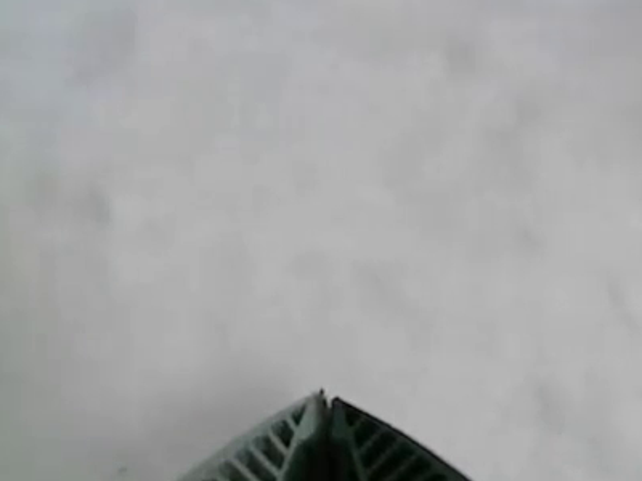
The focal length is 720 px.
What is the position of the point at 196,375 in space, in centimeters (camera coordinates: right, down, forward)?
(-2.5, 2.7, 14.7)

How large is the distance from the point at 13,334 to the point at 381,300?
7.9 cm

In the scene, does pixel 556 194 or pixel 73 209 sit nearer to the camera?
pixel 556 194

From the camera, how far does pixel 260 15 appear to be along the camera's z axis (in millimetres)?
163

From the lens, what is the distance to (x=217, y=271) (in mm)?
151

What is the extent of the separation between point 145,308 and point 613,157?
9.9cm

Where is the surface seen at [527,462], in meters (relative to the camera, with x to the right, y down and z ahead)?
(0.038, 0.041, 0.129)

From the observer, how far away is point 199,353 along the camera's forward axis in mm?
148

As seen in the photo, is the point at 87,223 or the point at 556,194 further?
the point at 87,223

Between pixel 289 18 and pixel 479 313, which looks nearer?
pixel 479 313

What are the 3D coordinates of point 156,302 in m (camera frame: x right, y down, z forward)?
(-0.034, 0.013, 0.152)

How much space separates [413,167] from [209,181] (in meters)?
0.043

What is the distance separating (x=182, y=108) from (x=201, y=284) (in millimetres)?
40

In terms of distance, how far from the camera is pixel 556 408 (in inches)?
5.14

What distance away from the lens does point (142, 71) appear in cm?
16.6

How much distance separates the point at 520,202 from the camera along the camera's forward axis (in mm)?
141

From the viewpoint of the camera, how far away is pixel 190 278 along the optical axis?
0.499ft

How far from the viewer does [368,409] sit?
0.138 m

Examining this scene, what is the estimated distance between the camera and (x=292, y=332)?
145mm

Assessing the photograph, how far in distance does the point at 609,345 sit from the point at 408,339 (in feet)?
0.123
